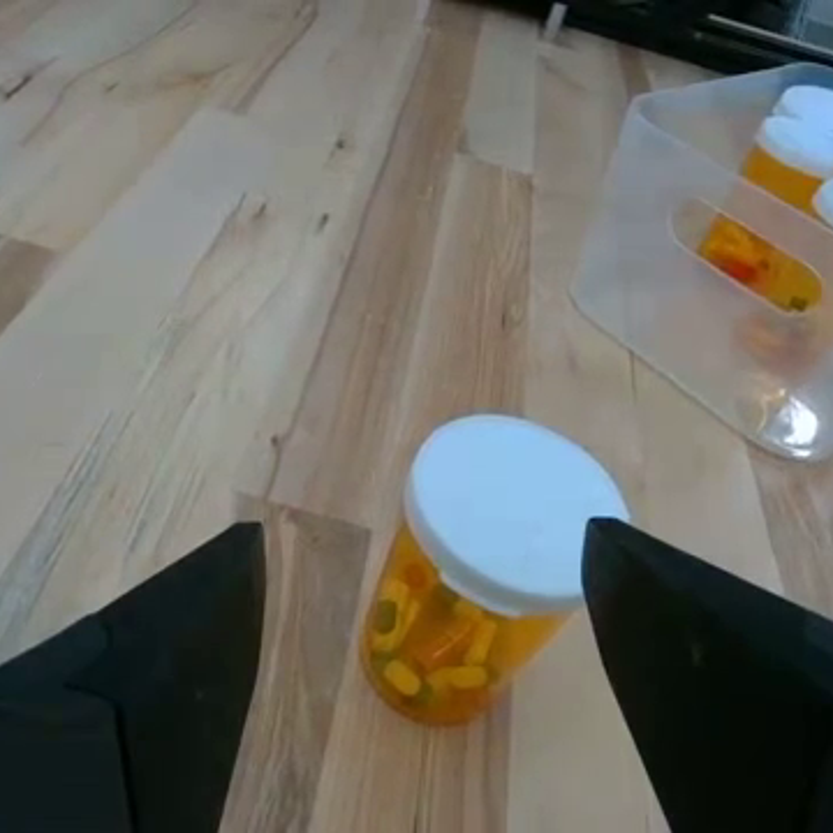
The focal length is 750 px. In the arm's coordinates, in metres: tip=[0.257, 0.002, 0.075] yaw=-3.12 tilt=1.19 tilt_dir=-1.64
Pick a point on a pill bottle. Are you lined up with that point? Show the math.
Pill bottle: pixel (480, 593)
Where the gripper would land if lowered straight down: (317, 798)
Gap right in the picture: about 0.019 m
Gap up in the picture: about 0.016 m
Picture right, in the arm's axes = (cos(yaw), sin(yaw)) = (cos(-3.12), sin(-3.12)) = (-1.000, -0.022)
Picture up, in the arm's axes = (-sin(yaw), cos(yaw)) = (0.022, -1.000)
Move = gap right * picture right + gap up * picture up = 0.019 * (-1.000, -0.022) + 0.016 * (0.022, -1.000) = (-0.019, -0.016) m
New position = tip + move = (0.257, 0.002) + (-0.019, -0.016) = (0.238, -0.014) m
Length of the move = sqrt((-0.019)^2 + (-0.016)^2) = 0.025 m
Lined up (within 0.02 m)? 0.025 >= 0.02, so no
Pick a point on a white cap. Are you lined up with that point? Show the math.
White cap: pixel (510, 487)
Where the gripper would land if lowered straight down: (317, 798)
Gap right in the picture: about 0.026 m
Gap up in the picture: about 0.038 m
Picture right, in the arm's axes = (cos(yaw), sin(yaw)) = (cos(-3.12), sin(-3.12)) = (-1.000, -0.022)
Picture up, in the arm's axes = (-sin(yaw), cos(yaw)) = (0.022, -1.000)
Move = gap right * picture right + gap up * picture up = 0.026 * (-1.000, -0.022) + 0.038 * (0.022, -1.000) = (-0.025, -0.039) m
New position = tip + move = (0.257, 0.002) + (-0.025, -0.039) = (0.232, -0.037) m
Length of the move = sqrt((-0.025)^2 + (-0.039)^2) = 0.046 m
Lined up (within 0.02 m)? 0.046 >= 0.02, so no
